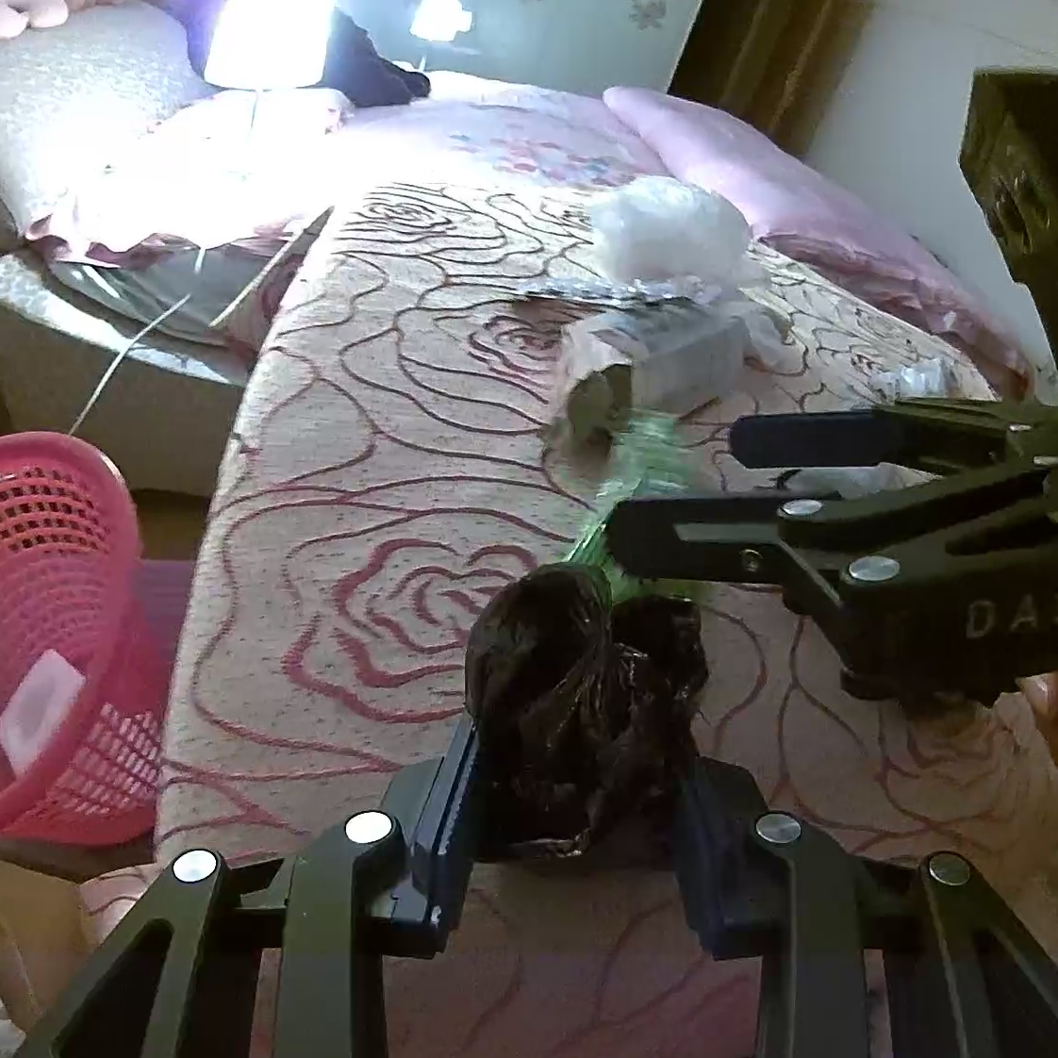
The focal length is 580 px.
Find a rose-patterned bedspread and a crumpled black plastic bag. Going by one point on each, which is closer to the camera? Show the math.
Rose-patterned bedspread: pixel (378, 480), depth ≈ 16.6 cm
Crumpled black plastic bag: pixel (568, 669), depth ≈ 9.2 cm
Compare the depths: 9.2 < 16.6
Closer: crumpled black plastic bag
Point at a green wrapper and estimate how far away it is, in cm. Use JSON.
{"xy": [638, 461], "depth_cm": 16.2}
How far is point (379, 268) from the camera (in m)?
0.235
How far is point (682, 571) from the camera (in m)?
0.117
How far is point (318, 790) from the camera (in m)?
0.113
